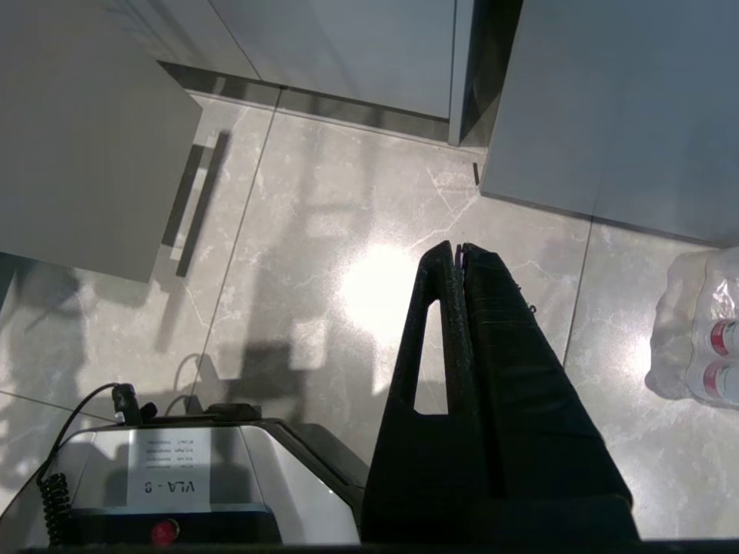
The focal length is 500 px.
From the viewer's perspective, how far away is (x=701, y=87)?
1.388ft

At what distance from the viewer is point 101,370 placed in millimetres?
916

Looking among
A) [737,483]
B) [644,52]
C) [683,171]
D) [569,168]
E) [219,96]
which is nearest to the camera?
[644,52]

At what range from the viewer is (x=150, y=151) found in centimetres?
76.2

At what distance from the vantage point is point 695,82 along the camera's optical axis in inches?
16.50

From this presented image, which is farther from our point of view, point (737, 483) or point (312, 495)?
point (737, 483)

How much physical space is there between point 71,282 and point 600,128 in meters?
0.91

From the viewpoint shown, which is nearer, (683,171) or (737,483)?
(683,171)

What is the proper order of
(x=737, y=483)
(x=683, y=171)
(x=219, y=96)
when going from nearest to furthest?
(x=683, y=171)
(x=737, y=483)
(x=219, y=96)

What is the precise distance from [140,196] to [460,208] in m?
0.51

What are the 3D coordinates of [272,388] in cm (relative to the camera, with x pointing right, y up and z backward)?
(-16.6, -19.0, -86.9)

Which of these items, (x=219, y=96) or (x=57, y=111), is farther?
(x=219, y=96)

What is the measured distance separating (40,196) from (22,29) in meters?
0.18

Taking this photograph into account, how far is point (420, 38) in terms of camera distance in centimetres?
61.2

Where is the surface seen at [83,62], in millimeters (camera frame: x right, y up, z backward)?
(-341, 257, -625)

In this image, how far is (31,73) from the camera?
22.54 inches

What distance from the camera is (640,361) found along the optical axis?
778 millimetres

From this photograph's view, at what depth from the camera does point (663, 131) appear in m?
0.50

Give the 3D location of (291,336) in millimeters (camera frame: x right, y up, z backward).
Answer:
(-134, -103, -874)

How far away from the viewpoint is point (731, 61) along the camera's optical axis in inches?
15.08

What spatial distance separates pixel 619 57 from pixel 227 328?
2.378 ft

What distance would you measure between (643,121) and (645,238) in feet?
1.20

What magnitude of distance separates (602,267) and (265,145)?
634 mm
